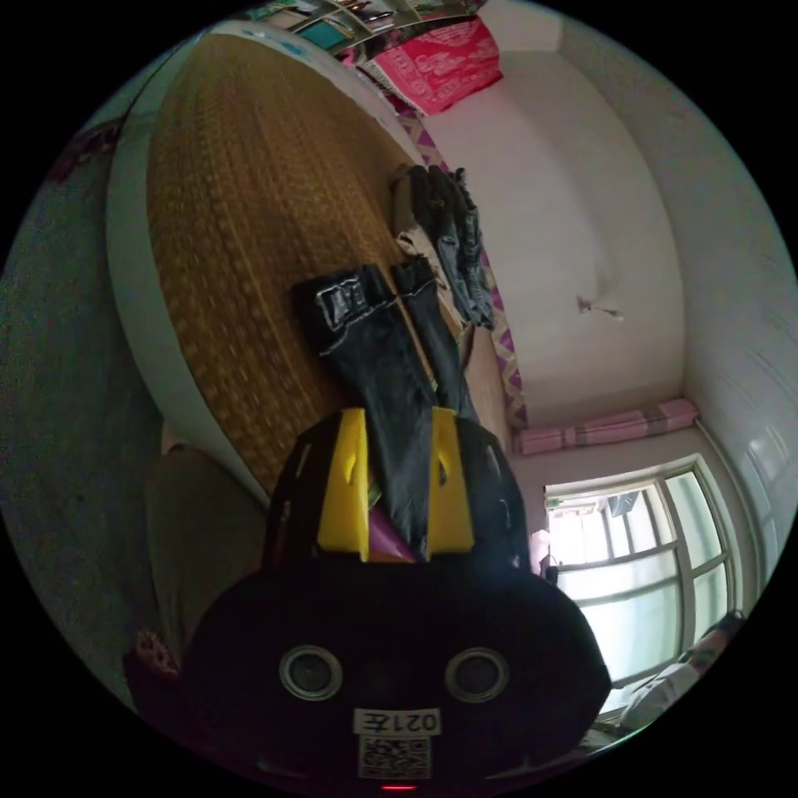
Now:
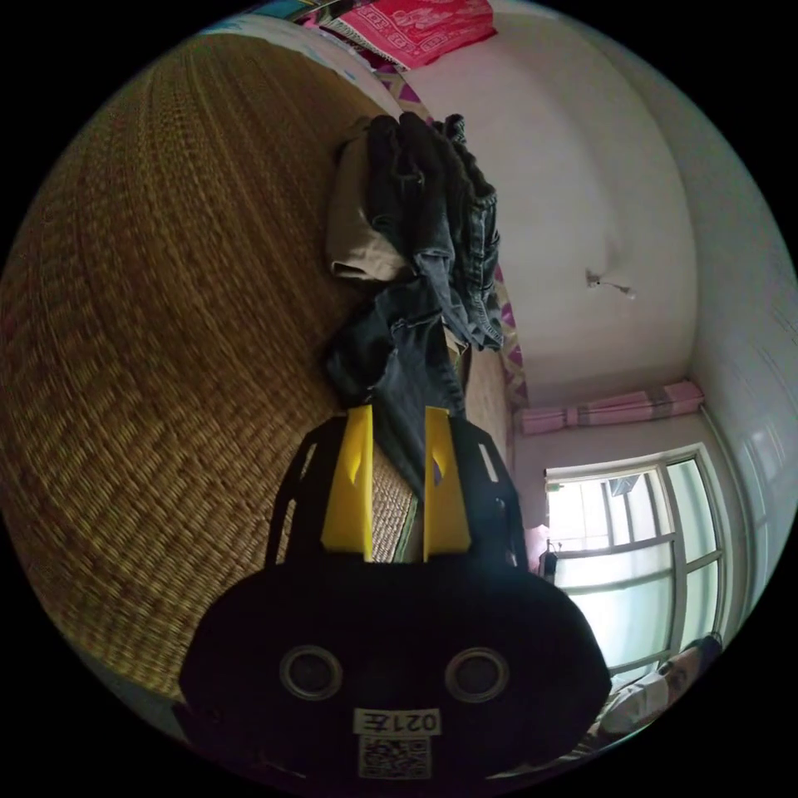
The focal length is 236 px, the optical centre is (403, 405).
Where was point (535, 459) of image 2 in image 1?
[535, 477]
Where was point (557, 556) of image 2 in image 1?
[558, 569]
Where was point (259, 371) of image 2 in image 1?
[372, 255]
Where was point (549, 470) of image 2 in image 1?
[548, 487]
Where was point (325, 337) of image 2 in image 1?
[393, 264]
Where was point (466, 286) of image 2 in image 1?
[465, 264]
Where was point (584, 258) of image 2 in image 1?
[576, 286]
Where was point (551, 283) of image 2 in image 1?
[546, 311]
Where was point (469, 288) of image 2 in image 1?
[467, 265]
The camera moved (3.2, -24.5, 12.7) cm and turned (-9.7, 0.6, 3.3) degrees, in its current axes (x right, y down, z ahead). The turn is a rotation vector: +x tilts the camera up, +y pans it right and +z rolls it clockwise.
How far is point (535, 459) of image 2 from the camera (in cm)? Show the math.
Match in image 1: (535, 477)
Lens distortion: too large to triangulate
Estimated depth: about 202.9 cm
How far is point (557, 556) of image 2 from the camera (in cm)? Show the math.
Match in image 1: (558, 569)
Lens distortion: too large to triangulate
Estimated depth: about 145.0 cm
